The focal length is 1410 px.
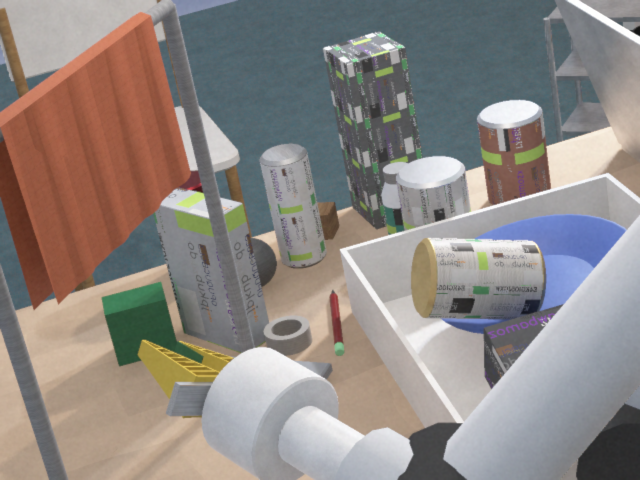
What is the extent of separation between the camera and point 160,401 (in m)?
1.390

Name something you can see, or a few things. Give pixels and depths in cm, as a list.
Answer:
- can (477, 278): 127.4 cm
- pen (336, 324): 144.4 cm

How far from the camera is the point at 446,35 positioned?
16.613 ft

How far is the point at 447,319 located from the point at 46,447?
42.6 centimetres

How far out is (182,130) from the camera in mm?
3396

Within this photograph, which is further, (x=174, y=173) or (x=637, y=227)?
(x=174, y=173)

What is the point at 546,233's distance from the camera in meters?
1.433

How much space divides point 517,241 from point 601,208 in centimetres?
22.6

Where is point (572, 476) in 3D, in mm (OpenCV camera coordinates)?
(202, 189, 1127)

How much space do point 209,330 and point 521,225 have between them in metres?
0.340

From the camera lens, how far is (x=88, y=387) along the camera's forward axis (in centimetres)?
143.9

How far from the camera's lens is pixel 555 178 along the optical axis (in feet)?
5.509

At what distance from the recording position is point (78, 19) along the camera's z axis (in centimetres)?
337.0

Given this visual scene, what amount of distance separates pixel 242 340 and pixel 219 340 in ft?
0.294

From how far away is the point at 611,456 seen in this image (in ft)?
3.104

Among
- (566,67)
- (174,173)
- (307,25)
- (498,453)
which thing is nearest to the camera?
(498,453)

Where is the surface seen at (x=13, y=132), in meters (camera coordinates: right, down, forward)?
(-0.222, -0.078, 1.022)

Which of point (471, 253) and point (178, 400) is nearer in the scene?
point (178, 400)
